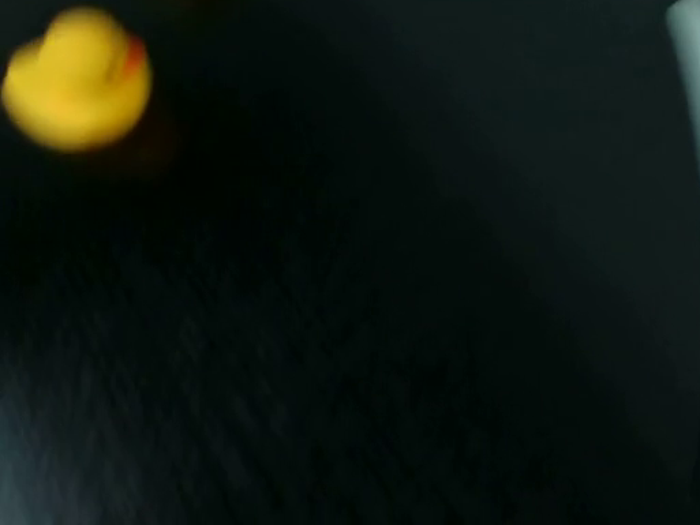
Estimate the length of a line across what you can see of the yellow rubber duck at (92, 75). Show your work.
Actual span ~ 5.7 cm
Opposite edges: (23, 134), (137, 38)
Span in pixels = sqrt((137 - 23)**2 + (134 - 38)**2) = 149 px
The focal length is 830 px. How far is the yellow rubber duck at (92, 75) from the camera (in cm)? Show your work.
Distance from the camera = focal length * actual span / span in pixels = 830 * 5.7 / 149 = 31.8 cm
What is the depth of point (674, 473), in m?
0.267
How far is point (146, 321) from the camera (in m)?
0.288
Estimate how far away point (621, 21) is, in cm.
33.9
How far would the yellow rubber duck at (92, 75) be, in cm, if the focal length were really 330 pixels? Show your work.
Distance from the camera = focal length * actual span / span in pixels = 330 * 5.7 / 149 = 12.6 cm
